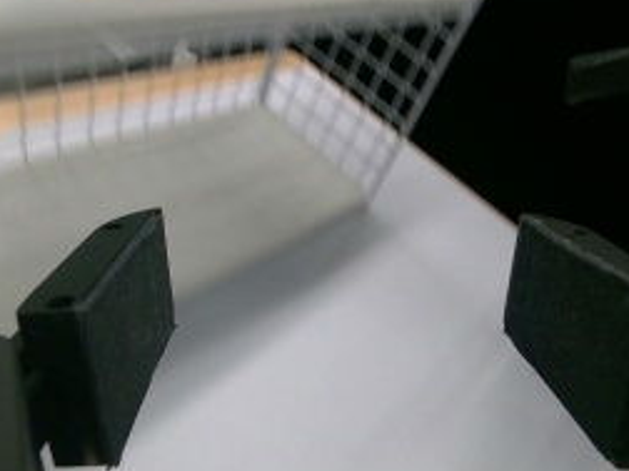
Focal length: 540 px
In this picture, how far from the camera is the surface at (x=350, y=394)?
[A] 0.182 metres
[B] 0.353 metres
B
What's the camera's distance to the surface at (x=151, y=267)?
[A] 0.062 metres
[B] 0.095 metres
B
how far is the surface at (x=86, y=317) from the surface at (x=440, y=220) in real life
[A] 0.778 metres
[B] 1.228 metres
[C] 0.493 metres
C
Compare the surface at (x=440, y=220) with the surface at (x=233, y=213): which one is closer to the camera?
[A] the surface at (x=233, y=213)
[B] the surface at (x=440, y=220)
A
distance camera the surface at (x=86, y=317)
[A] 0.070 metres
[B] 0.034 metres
A
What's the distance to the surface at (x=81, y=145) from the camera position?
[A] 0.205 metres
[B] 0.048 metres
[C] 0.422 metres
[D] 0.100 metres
C
